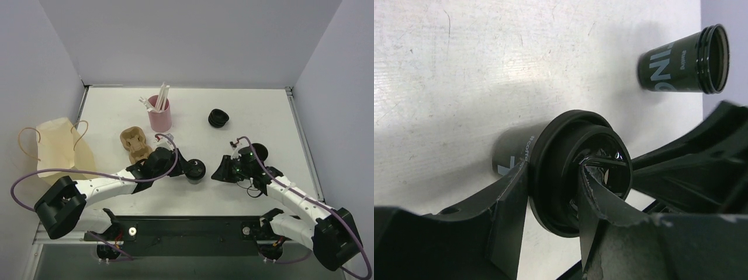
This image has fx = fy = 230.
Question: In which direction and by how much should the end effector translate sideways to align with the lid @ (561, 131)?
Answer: Right 0.2 in.

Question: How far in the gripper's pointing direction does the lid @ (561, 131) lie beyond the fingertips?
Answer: 0.7 in.

